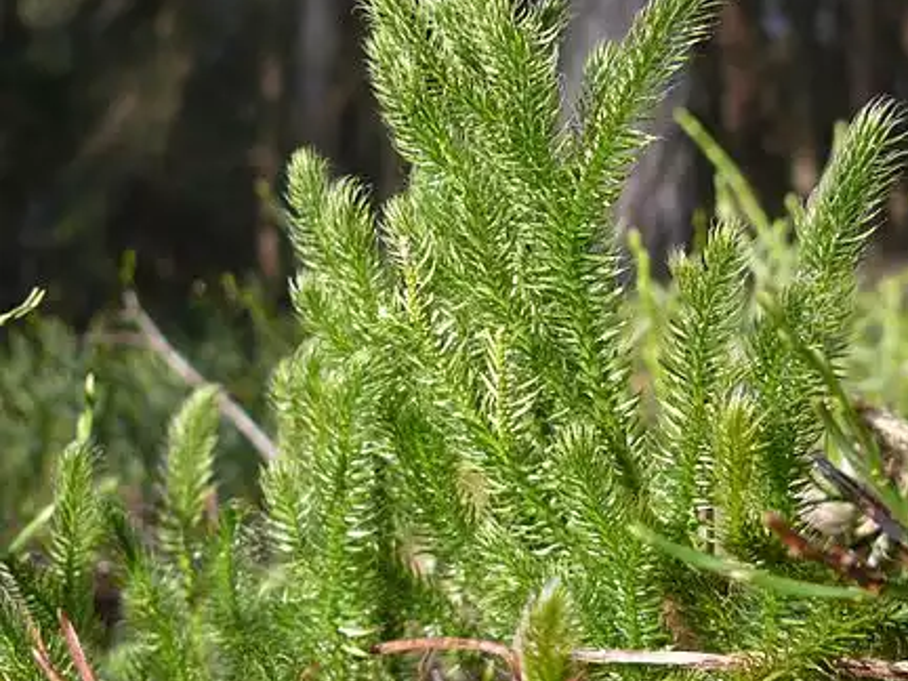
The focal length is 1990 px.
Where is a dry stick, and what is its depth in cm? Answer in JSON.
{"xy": [728, 663], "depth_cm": 33.0}
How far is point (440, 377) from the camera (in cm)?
34.6
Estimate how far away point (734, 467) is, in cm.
33.1
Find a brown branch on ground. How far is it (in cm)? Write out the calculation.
Position in the image: (196, 377)
Opposite edges: (122, 301), (274, 455)
Size in the image = √((274 − 122)² + (455 − 301)²) = 216 px
Actual size ≈ 5.5 cm
Distance = focal length × actual size ÷ size in the image = 1990 × 5.5 ÷ 216 = 50.7 cm
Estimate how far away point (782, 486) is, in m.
0.34
